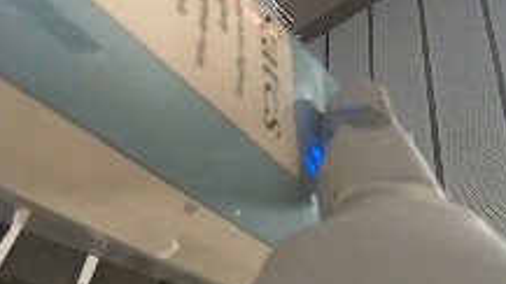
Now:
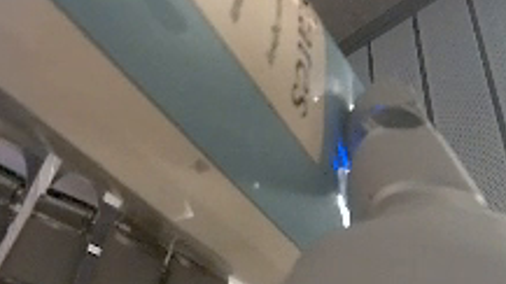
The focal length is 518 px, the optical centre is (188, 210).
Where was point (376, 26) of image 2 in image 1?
out of view
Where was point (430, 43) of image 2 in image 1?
[433, 7]
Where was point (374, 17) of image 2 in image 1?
out of view
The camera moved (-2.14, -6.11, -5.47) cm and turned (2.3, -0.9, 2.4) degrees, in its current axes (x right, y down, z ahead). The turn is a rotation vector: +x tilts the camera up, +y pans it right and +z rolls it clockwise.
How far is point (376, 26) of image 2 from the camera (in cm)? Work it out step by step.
Same point in image 1: out of view, so can't triangulate
Depth ≈ 209.0 cm
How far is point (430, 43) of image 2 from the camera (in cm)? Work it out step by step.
Same point in image 1: (433, 7)
Lens distortion: small, but non-square pixels can throw off triangulation
Depth ≈ 184.3 cm
